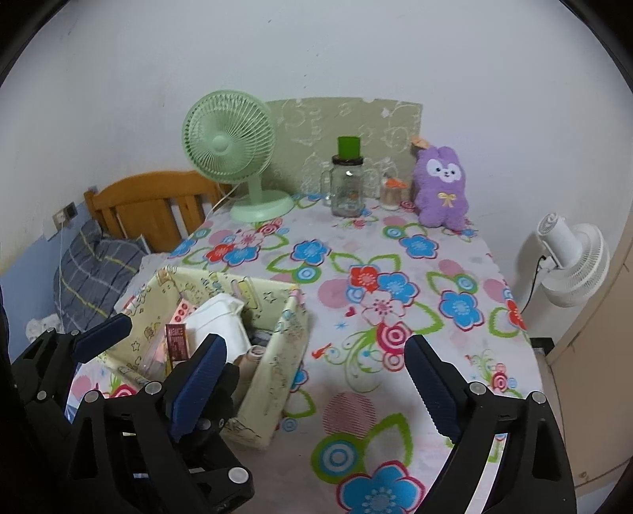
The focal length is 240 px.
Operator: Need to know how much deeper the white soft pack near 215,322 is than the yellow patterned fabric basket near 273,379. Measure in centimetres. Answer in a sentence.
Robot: Relative to the camera, the white soft pack near 215,322 is deeper than the yellow patterned fabric basket near 273,379 by 4.1 cm.
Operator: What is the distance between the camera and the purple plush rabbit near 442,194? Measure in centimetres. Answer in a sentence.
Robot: In camera coordinates, the purple plush rabbit near 442,194 has a depth of 48.2 cm.
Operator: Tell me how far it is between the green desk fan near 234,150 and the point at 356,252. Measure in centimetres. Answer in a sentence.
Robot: The direct distance between the green desk fan near 234,150 and the point at 356,252 works out to 31.7 cm.
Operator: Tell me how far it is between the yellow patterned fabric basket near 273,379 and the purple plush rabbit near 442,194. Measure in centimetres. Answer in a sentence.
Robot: The vector from the yellow patterned fabric basket near 273,379 to the purple plush rabbit near 442,194 has a length of 51.4 cm.
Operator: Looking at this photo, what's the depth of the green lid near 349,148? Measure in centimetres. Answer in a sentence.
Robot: From the viewpoint of this photo, the green lid near 349,148 is 47.4 cm away.
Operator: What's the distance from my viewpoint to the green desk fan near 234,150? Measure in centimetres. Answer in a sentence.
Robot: The estimated depth of the green desk fan near 234,150 from the camera is 42.6 cm.
